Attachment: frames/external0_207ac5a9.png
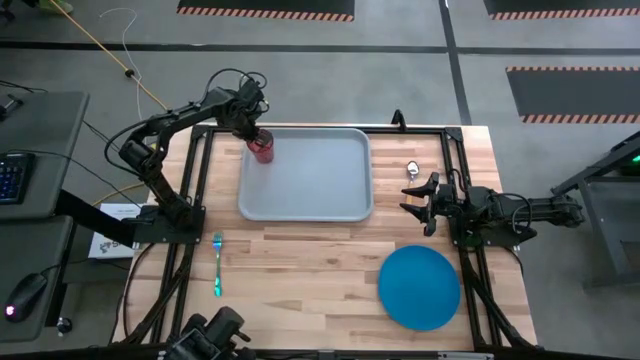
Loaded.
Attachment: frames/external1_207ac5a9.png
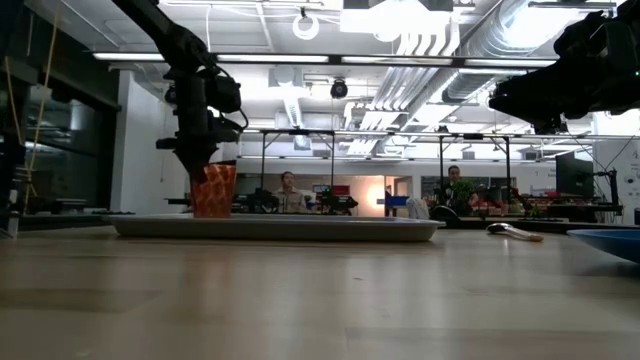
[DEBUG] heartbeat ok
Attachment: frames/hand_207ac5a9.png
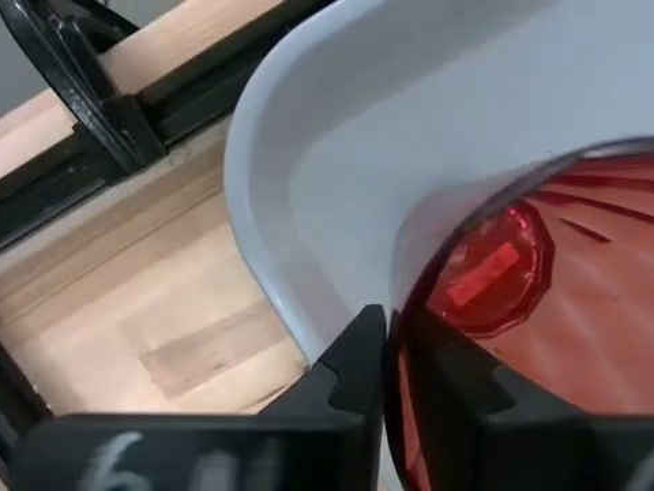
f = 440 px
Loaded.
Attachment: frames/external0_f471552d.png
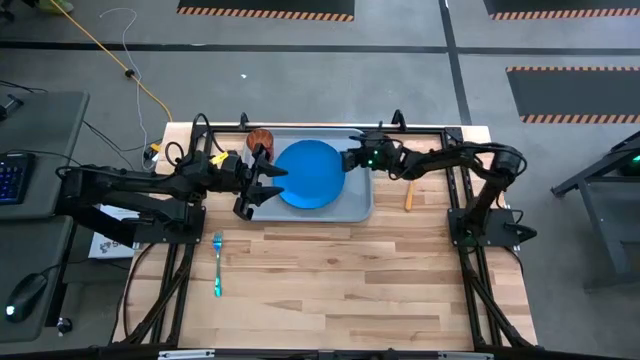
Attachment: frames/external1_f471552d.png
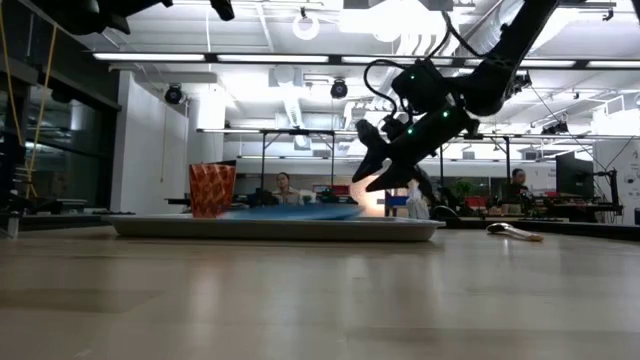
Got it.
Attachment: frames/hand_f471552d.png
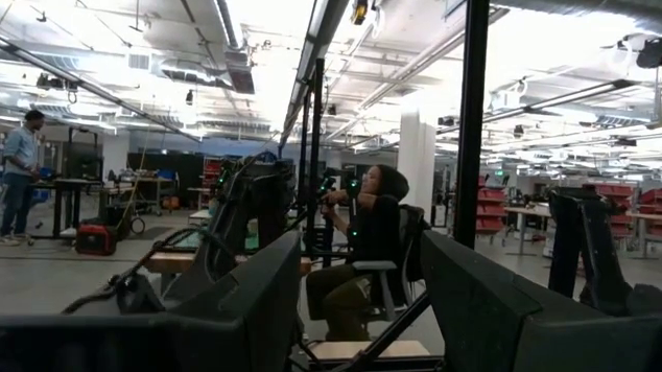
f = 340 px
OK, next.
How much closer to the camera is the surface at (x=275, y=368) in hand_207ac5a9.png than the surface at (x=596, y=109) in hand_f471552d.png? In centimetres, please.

479.3 centimeters

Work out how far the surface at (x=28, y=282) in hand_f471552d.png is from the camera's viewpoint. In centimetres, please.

About 340.0 centimeters

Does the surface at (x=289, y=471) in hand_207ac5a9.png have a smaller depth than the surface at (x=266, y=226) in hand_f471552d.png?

Yes

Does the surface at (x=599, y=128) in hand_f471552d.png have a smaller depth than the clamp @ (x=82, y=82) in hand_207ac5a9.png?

No

